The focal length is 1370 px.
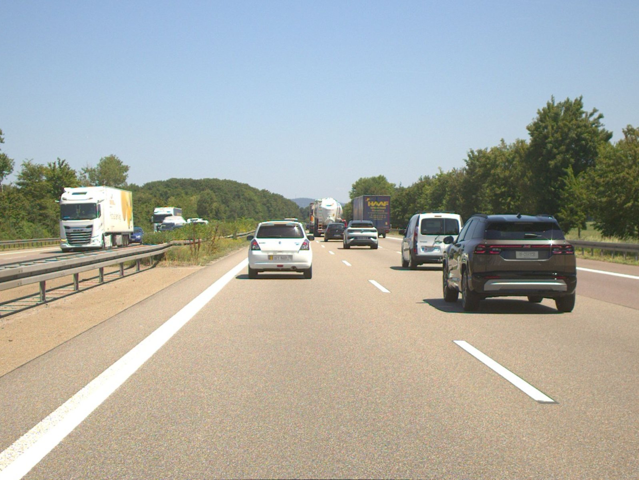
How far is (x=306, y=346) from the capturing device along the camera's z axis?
16.7 m

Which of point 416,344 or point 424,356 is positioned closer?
point 424,356

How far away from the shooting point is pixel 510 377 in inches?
533

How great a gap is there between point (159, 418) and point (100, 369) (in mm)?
3581

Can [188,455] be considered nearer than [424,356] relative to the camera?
Yes

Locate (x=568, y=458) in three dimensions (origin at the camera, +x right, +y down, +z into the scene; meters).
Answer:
(1.62, 1.41, 8.93)

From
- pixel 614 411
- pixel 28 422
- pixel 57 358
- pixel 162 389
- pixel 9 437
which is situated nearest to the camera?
pixel 9 437

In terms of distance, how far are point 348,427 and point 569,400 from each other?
8.69ft

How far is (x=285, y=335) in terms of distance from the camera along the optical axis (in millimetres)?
18123

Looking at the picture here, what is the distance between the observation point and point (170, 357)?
1521cm

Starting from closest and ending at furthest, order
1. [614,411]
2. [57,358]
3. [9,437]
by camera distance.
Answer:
[9,437], [614,411], [57,358]

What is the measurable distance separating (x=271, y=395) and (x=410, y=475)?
3.82 metres

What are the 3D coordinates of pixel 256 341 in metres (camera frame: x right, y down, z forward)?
(-0.79, 1.28, 17.35)

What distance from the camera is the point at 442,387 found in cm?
1272

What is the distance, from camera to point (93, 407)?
11173 millimetres

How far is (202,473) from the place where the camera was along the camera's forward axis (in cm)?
825

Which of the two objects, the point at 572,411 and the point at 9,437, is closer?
the point at 9,437

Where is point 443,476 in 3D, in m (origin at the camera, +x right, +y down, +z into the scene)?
(0.75, 1.42, 8.29)

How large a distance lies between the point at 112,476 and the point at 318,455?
1489mm

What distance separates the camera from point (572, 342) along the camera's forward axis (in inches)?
693

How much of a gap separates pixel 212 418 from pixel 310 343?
6534 millimetres

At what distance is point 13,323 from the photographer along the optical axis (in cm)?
1957

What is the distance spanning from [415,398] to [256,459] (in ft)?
11.0
